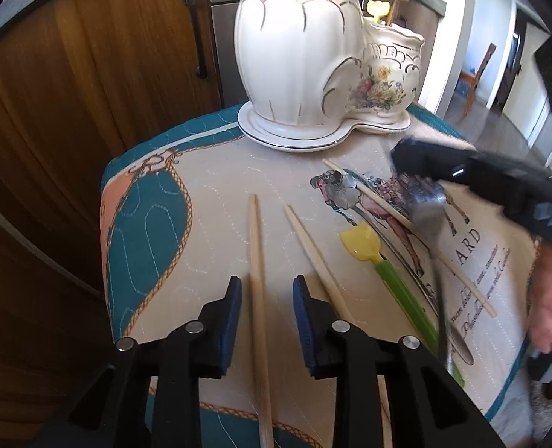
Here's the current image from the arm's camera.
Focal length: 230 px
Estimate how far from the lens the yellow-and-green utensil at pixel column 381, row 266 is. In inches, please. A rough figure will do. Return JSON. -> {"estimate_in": 5}
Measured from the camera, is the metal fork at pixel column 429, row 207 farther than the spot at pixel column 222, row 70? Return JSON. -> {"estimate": false}
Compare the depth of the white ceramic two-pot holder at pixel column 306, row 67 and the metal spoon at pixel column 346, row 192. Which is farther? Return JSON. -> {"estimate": "metal spoon"}
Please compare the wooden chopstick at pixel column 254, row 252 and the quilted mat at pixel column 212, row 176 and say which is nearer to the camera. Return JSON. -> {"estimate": "wooden chopstick"}
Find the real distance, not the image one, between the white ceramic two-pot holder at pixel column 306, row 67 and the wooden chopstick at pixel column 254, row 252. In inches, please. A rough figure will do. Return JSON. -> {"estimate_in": 5}
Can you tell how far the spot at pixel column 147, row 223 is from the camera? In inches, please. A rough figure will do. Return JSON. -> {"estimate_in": 6}
